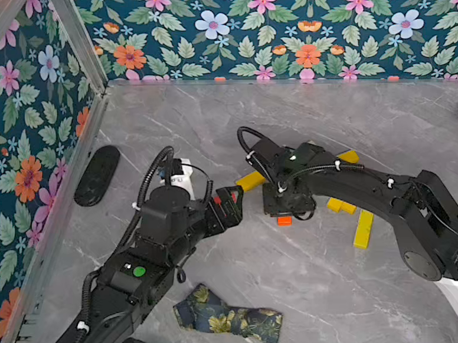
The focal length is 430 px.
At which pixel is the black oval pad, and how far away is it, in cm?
(101, 162), 101.9 cm
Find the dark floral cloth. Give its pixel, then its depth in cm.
(202, 309), 80.7 cm
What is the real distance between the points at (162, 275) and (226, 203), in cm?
16.5
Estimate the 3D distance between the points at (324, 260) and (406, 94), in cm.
54.9
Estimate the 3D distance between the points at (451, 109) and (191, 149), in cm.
69.6
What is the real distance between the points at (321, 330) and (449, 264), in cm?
34.8
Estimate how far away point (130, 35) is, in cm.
114.1
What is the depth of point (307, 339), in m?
0.807
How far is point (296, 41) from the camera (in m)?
1.161
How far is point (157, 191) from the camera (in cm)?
62.7
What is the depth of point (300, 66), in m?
1.224
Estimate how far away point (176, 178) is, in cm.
71.5
